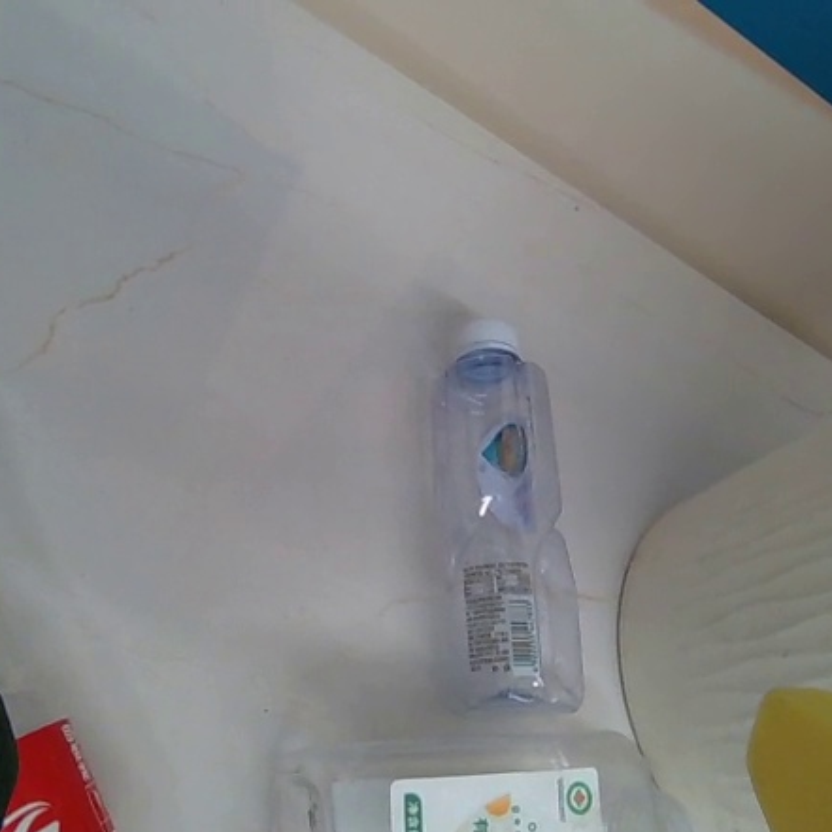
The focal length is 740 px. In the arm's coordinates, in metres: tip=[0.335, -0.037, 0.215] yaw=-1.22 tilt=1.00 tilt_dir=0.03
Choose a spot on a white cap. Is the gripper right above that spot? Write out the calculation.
White cap: pixel (482, 334)
Spot straight below the gripper: (126, 794)
Offset right in the image ≈ 0.132 m
Offset up in the image ≈ 0.203 m
Image right, in the arm's axes = (cos(yaw), sin(yaw)) = (cos(-1.22), sin(-1.22)) = (0.344, -0.939)
Image up, in the arm's axes = (-sin(yaw), cos(yaw)) = (0.939, 0.344)
Move = offset right × image right + offset up × image up = 0.132 × (0.344, -0.939) + 0.203 × (0.939, 0.344) = (0.236, -0.054) m
Target = tip + move = (0.335, -0.037) + (0.236, -0.054) = (0.571, -0.091) m
Distance to move = √(0.236² + (-0.054)²) = 0.242 m
Lined up (within 0.02 m)? 0.242 ≥ 0.02, so no
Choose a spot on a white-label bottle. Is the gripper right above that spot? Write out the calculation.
White-label bottle: pixel (514, 632)
Spot straight below the gripper: (126, 794)
Offset right in the image ≈ 0.127 m
Offset up in the image ≈ 0.056 m
Image right, in the arm's axes = (cos(yaw), sin(yaw)) = (cos(-1.22), sin(-1.22)) = (0.344, -0.939)
Image up, in the arm's axes = (-sin(yaw), cos(yaw)) = (0.939, 0.344)
Move = offset right × image right + offset up × image up = 0.127 × (0.344, -0.939) + 0.056 × (0.939, 0.344) = (0.096, -0.100) m
Target = tip + move = (0.335, -0.037) + (0.096, -0.100) = (0.431, -0.137) m
Distance to move = √(0.096² + (-0.100)²) = 0.139 m
Lined up (within 0.02 m)? 0.139 ≥ 0.02, so no
